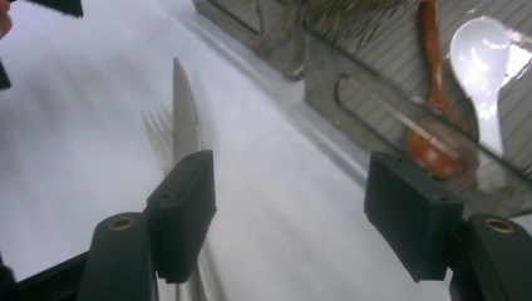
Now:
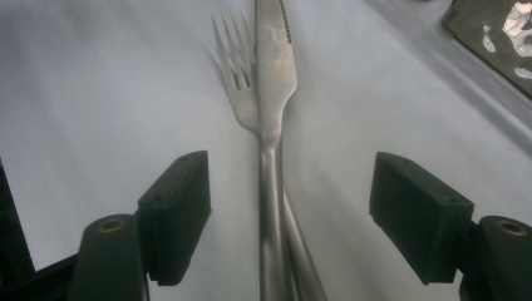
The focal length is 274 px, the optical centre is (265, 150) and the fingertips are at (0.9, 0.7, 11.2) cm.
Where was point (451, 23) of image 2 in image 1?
[310, 97]
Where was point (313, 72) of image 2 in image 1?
[218, 139]
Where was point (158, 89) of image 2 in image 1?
[108, 162]
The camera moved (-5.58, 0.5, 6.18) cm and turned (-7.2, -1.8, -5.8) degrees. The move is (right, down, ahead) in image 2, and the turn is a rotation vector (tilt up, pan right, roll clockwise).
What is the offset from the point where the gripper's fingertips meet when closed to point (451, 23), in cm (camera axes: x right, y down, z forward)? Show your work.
Same point in image 1: (310, 97)
Lens distortion: small
With the camera's turn undone = (310, 97) rotated by (7.2, 1.8, 5.8) degrees = (328, 65)
Parallax in x = 328 − 451 = -123 px
Pixels from centre = 328 − 265 = 63 px
Depth = (focal length × move right − pixels from centre × move ahead) ÷ parallax = (274 × (-5.58) − 63 × 6.18) ÷ (-123) = (-1528.92 − 389.34) ÷ (-123) = -1918.26 ÷ (-123) = 15.6 cm
Right of the camera ≈ 10.7 cm
Down from the camera ≈ -7.4 cm
From the fingertips = (right, down, depth) − fingertips = (10.7, -7.4, 15.6) − (0.9, 0.7, 11.2) = (9.8, -8.1, 4.4) cm
Between the fingers? no
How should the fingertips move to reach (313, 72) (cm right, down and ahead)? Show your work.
Same point in image 1: (218, 139)
Lens distortion: small
With the camera's turn undone = (218, 139) rotated by (7.2, 1.8, 5.8) degrees = (229, 100)
Parallax in x = 229 − 313 = -84 px
Pixels from centre = 229 − 265 = -36 px
Depth = (focal length × move right − pixels from centre × move ahead) ÷ parallax = (274 × (-5.58) − (-36) × 6.18) ÷ (-84) = (-1528.92 − (-222.48)) ÷ (-84) = -1306.44 ÷ (-84) = 15.6 cm
Right of the camera = (x − centre x) × depth ÷ focal length = (313 − 265) × 15.6 ÷ 274 = 2.7 cm
Down from the camera = (y − centre y) × depth ÷ focal length = (72 − 150) × 15.6 ÷ 274 = -4.4 cm
From the fingertips = (right, down, depth) − fingertips = (2.7, -4.4, 15.6) − (0.9, 0.7, 11.2) = (1.8, -5.1, 4.4) cm
Between the fingers? no
